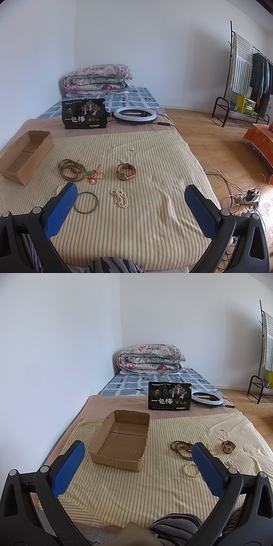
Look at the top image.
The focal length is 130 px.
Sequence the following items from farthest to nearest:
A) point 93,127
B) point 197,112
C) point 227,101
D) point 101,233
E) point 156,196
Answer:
1. point 197,112
2. point 227,101
3. point 93,127
4. point 156,196
5. point 101,233

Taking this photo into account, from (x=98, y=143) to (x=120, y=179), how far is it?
0.693 feet

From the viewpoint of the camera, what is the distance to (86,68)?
1154 mm

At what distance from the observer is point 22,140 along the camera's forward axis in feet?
1.41

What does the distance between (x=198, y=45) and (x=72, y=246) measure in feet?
7.68

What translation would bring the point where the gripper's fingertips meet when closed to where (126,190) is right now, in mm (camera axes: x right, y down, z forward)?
(-21, 106, 216)

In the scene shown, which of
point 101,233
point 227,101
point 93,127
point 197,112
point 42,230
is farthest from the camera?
point 197,112

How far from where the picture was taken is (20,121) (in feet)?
2.00

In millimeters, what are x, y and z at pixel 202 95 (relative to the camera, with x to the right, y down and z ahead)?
(1106, -694, 1883)

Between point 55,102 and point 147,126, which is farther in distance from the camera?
point 55,102

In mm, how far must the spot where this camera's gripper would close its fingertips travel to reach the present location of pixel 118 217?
209

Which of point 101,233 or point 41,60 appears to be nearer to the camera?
point 101,233

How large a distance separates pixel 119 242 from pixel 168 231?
0.384 ft

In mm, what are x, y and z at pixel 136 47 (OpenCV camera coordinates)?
(19, -1213, 1462)

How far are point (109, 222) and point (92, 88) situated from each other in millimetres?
1288

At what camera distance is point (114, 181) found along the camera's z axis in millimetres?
368

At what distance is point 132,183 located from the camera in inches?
14.34

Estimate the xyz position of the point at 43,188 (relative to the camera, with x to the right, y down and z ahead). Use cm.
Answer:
(-29.2, 15.8, 30.4)

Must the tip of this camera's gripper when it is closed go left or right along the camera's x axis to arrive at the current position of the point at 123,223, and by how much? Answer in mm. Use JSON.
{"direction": "left", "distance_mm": 24}

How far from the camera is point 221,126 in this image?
1.61 meters

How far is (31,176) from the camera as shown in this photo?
0.33 meters

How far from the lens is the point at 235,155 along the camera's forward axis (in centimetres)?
104.0

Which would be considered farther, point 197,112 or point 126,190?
point 197,112

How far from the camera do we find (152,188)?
0.35m

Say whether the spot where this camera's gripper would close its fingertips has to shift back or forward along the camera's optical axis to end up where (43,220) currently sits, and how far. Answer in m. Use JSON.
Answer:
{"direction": "back", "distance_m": 0.076}

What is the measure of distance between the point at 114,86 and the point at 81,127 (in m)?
0.82

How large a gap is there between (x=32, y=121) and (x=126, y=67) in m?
1.06
